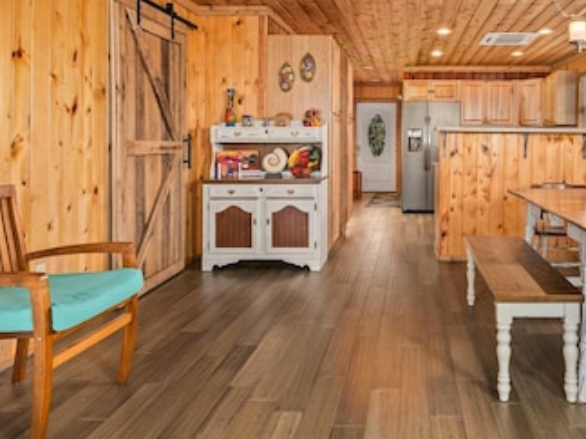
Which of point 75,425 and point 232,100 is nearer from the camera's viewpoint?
point 75,425

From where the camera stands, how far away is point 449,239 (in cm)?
461

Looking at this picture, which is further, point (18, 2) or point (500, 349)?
point (18, 2)

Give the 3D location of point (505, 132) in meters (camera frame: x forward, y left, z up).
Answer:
(4.35, -2.01, 0.81)

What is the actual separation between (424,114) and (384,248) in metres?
3.41

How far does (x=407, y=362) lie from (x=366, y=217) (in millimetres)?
5205

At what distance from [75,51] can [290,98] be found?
2129mm

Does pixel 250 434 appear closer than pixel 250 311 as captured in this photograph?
Yes

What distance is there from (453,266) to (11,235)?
328 cm

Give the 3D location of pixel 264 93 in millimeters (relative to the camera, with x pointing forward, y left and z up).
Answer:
(4875, 237, 1242)

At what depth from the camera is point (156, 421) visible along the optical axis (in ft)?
7.38

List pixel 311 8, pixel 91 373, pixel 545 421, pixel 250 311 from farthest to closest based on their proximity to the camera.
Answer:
1. pixel 311 8
2. pixel 250 311
3. pixel 91 373
4. pixel 545 421

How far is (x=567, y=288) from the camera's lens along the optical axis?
2.09 meters

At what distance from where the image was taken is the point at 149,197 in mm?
4235

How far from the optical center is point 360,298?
3640 millimetres

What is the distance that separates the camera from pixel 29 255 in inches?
101

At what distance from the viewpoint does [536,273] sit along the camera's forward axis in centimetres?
234

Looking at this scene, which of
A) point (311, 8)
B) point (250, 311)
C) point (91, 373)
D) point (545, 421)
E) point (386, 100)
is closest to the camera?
point (545, 421)

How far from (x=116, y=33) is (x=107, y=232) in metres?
1.36

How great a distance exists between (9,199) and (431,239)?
433cm

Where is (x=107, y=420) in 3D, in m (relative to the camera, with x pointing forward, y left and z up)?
(2.31, 0.69, -0.78)

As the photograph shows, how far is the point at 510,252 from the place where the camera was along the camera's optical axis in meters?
2.81

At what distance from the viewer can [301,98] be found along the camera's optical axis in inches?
195
